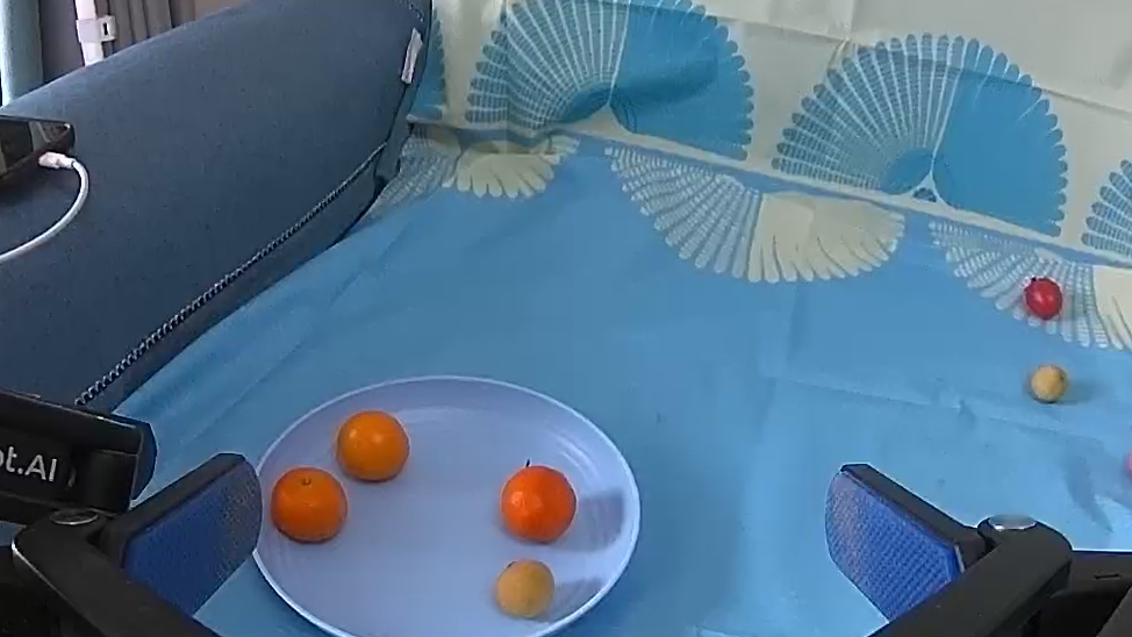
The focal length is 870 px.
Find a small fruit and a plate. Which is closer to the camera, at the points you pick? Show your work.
Small fruit: pixel (370, 445), depth ≈ 44.1 cm
Plate: pixel (402, 581), depth ≈ 39.2 cm
Depths: 39.2 < 44.1
Closer: plate
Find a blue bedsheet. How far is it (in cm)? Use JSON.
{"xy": [544, 272], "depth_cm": 63.6}
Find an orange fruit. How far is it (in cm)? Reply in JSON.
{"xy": [306, 498], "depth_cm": 40.1}
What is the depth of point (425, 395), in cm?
49.2
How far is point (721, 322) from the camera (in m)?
0.591
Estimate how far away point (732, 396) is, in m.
0.529
